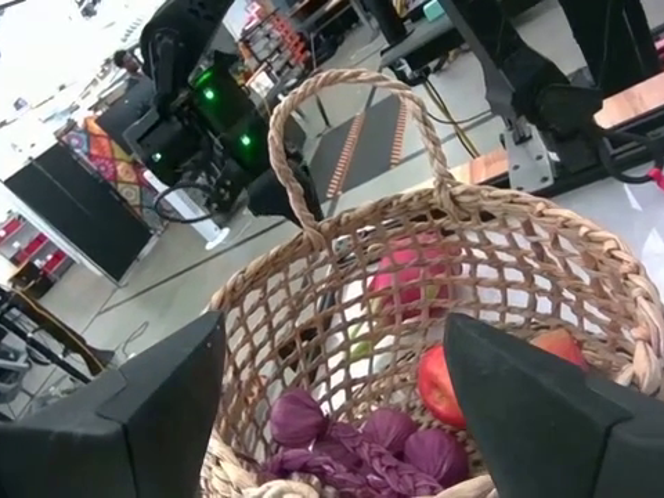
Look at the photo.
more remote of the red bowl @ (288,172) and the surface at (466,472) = No red bowl in view
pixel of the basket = (430,318)
